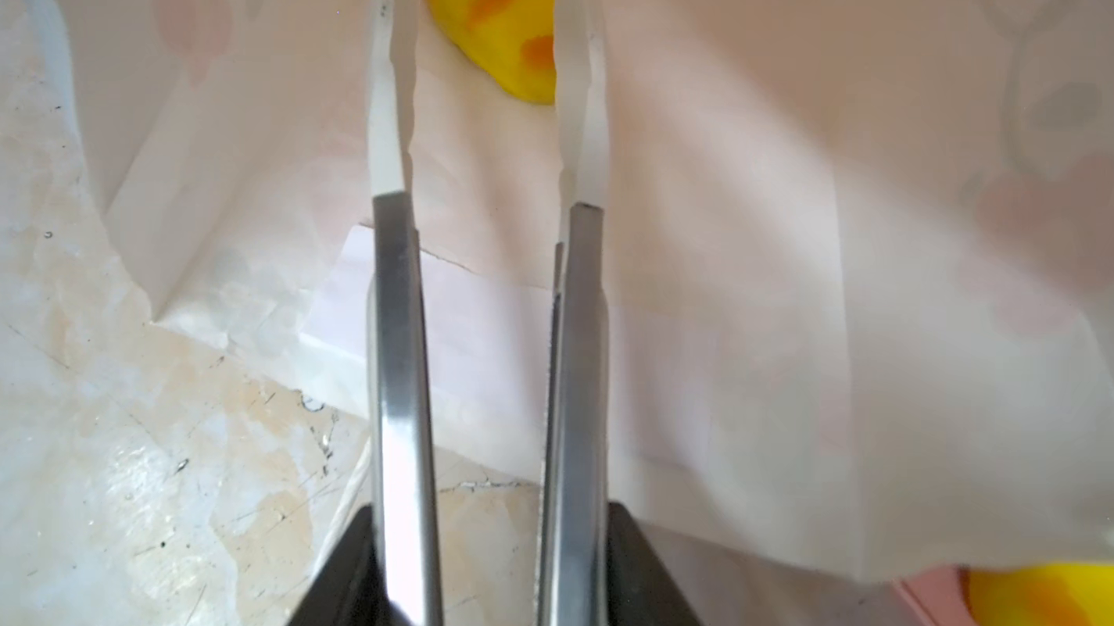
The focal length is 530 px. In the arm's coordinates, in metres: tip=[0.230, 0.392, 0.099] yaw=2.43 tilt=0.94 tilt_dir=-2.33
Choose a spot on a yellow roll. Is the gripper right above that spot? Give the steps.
Yellow roll: at (487, 8)
Where the gripper would land: (458, 536)
Gap right in the image: about 0.008 m
Gap up in the image: about 0.180 m
Image right, in the arm's axes = (cos(yaw), sin(yaw)) = (cos(2.43), sin(2.43)) = (-0.757, 0.653)
Image up, in the arm's axes = (-sin(yaw), cos(yaw)) = (-0.653, -0.757)
Move = gap right * image right + gap up * image up = 0.008 * (-0.757, 0.653) + 0.180 * (-0.653, -0.757) = (-0.124, -0.131) m
Goal = tip + move = (0.230, 0.392) + (-0.124, -0.131) = (0.106, 0.261) m
Distance to move = sqrt((-0.124)^2 + (-0.131)^2) = 0.180 m
Lined up (within 0.02 m)? 0.180 >= 0.02, so no
